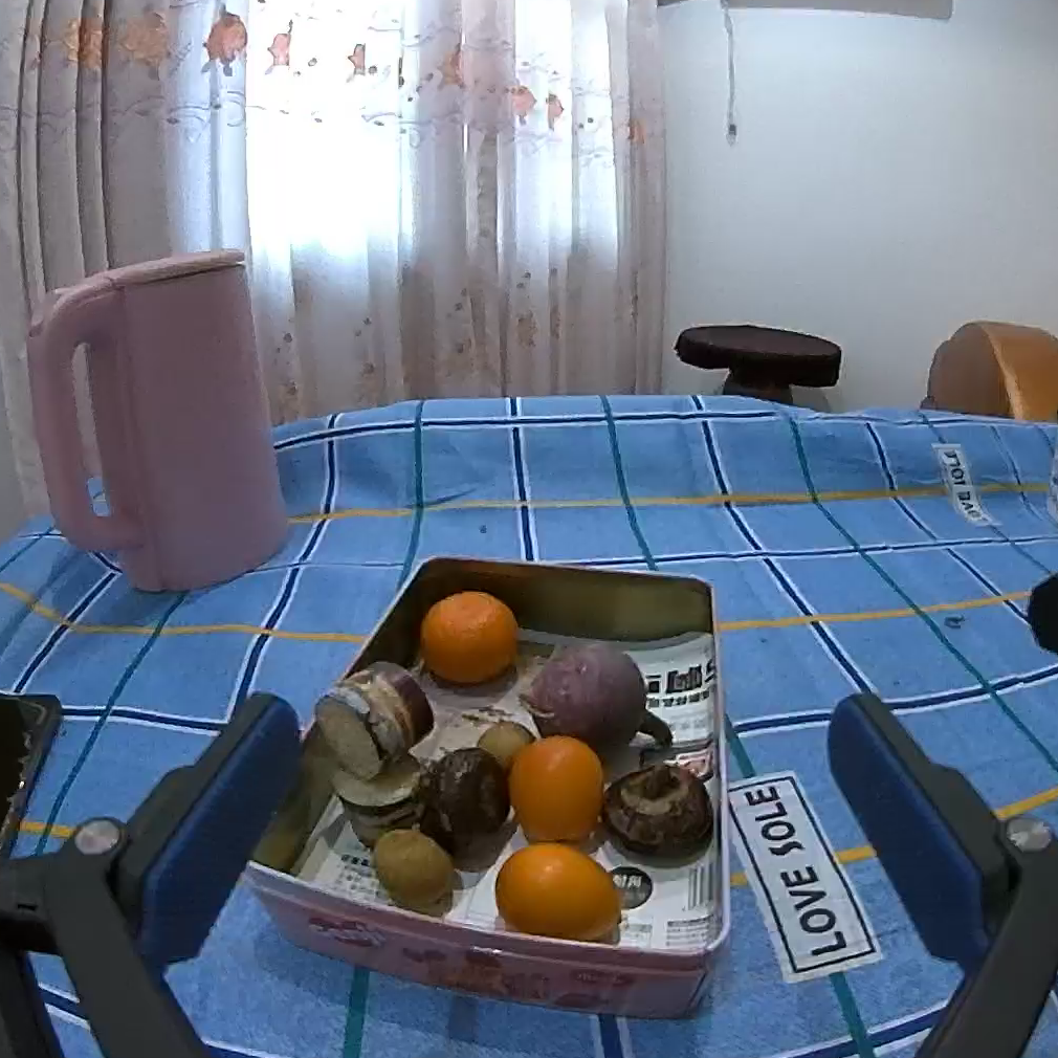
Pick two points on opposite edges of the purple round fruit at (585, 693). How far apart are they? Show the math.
Actual span ≈ 5.0 cm
Endpoints: (561, 645), (616, 753)
Span in the image = √((616 - 561)² + (753 - 645)²) = 121 px
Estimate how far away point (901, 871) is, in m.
0.07
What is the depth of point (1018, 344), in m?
1.26
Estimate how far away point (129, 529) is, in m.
0.34
